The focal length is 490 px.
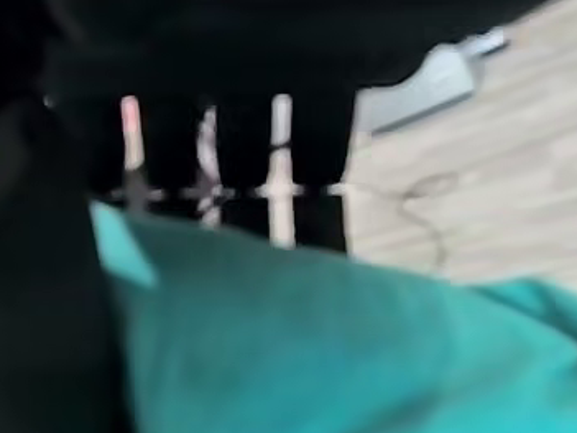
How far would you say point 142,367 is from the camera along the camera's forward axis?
0.071m

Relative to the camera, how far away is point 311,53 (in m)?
0.067

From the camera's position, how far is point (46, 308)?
0.195ft

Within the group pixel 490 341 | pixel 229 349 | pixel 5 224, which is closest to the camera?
pixel 5 224

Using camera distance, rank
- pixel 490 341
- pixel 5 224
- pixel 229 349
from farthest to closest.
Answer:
1. pixel 490 341
2. pixel 229 349
3. pixel 5 224

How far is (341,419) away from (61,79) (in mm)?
69

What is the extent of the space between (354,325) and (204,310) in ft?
0.086

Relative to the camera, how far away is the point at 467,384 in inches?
3.69

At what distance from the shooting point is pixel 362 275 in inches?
3.49

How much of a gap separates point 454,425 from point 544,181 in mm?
1740

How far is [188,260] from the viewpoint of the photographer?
7.4cm

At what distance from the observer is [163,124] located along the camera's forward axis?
0.104m

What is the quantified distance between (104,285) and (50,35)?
0.107 ft

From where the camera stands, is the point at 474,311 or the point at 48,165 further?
the point at 474,311

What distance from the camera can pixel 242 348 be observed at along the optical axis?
0.077 m

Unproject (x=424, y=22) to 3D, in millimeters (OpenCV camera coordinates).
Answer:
(17, -25, 65)

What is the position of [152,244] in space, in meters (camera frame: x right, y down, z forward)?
(-0.020, 0.004, 0.073)

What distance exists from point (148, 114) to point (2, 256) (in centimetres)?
5.3

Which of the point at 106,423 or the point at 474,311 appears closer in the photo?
the point at 106,423

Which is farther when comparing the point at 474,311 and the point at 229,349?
the point at 474,311

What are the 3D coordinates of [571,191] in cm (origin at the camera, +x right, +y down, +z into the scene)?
(81.9, -7.5, 154.2)

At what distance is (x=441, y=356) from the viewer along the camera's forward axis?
3.61 inches
